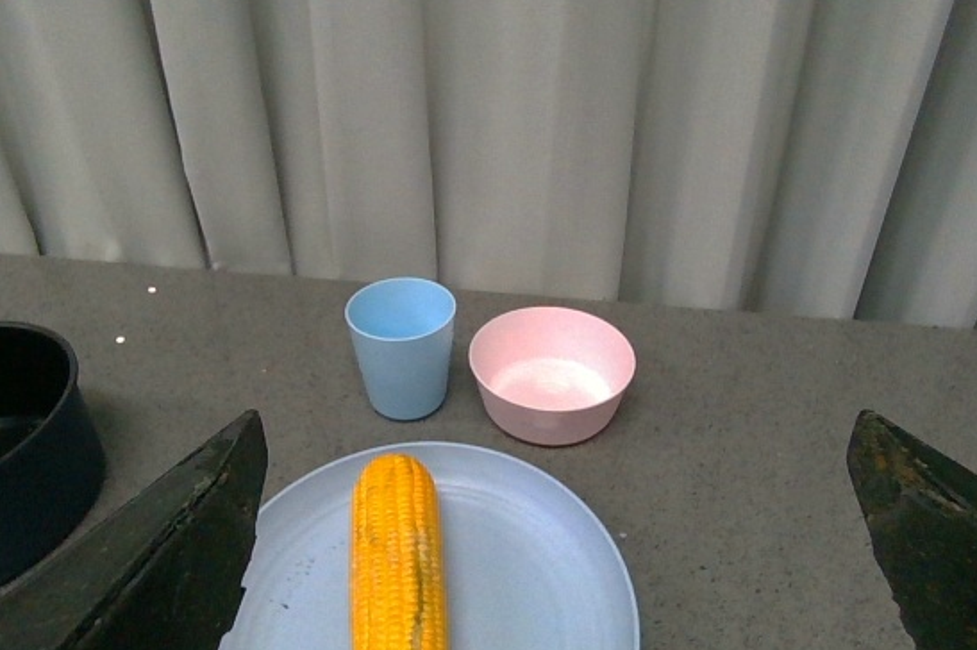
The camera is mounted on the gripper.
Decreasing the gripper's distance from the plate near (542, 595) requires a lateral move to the right.
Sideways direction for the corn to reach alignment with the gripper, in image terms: right.
